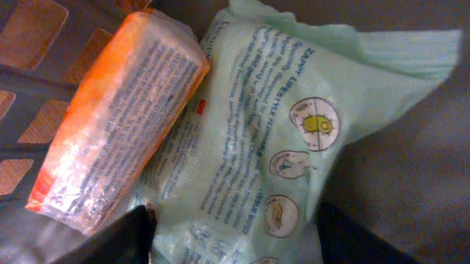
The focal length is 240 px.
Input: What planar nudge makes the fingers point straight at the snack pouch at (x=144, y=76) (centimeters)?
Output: 2.6 left, 5.6 up
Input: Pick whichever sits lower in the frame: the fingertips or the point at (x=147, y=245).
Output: the point at (x=147, y=245)
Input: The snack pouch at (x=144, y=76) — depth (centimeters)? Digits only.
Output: 7.1
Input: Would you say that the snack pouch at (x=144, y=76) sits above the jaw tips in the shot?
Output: yes
